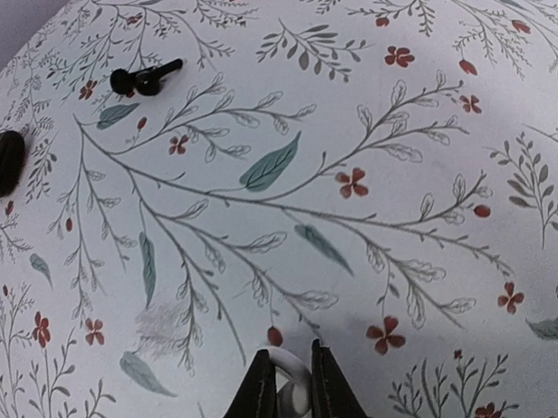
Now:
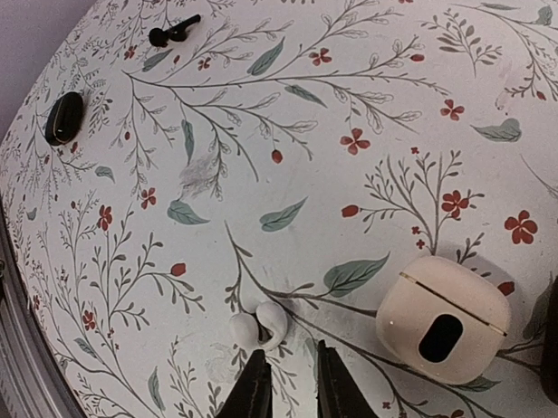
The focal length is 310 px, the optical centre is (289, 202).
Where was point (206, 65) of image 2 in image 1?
[181, 149]
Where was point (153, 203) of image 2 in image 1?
[101, 342]
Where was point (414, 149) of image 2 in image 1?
[457, 353]
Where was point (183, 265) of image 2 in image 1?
out of view
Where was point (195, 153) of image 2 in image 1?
[157, 294]
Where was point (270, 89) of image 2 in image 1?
[272, 222]
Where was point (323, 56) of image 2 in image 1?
[356, 183]
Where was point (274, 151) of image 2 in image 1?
[272, 328]
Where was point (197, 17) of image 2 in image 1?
[179, 63]
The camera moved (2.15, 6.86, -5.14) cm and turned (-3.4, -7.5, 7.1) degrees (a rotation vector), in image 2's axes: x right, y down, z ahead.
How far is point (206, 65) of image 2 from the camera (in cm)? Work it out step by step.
In image 1: (181, 149)
Lens distortion: too large to triangulate
Depth by eye ≈ 20.1 cm
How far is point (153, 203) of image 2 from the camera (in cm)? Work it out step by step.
In image 1: (101, 342)
Lens distortion: too large to triangulate
Depth by eye ≈ 18.4 cm
